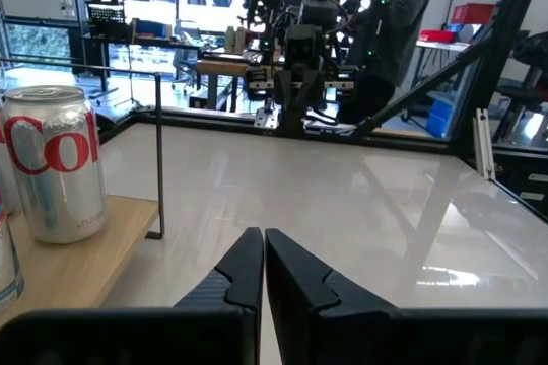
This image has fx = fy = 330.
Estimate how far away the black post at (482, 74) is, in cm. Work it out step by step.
True size ≈ 5.1 cm
Edges: (472, 70), (498, 80)
Size in the image = √((498 - 472)² + (80 - 70)²) = 28 px
Depth = focal length · true size / size in the image = 330 · 5.1 / 28 = 60.1 cm
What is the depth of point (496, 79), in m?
0.630
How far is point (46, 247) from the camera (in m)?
0.277
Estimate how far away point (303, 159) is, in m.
0.631
